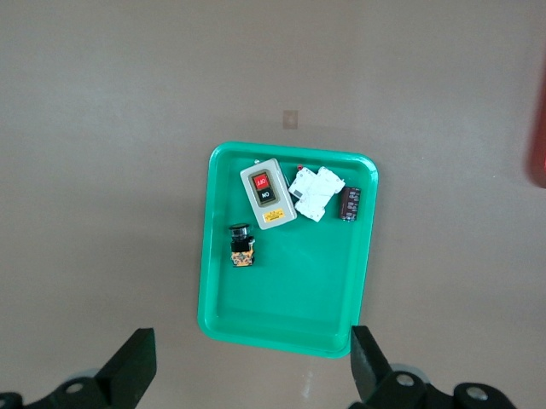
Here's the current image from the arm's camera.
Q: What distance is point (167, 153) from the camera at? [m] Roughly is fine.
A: Looks like 0.56 meters.
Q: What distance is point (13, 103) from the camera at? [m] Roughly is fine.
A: Looks like 0.58 meters.
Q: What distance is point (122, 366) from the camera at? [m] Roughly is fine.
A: Looks like 0.12 meters.
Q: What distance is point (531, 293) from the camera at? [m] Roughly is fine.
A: Looks like 0.51 meters.
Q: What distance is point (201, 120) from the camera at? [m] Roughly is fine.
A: Looks like 0.54 meters.
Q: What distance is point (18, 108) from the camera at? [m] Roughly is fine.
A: Looks like 0.58 meters.
